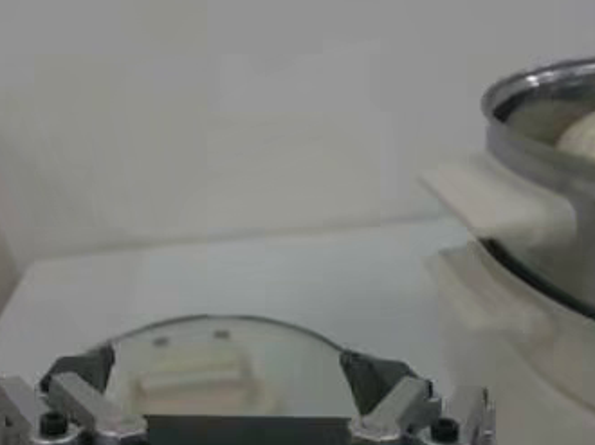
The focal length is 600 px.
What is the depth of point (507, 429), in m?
0.362
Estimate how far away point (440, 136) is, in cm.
65.1
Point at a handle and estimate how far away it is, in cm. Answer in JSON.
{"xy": [505, 209], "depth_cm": 27.4}
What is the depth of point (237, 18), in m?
0.602
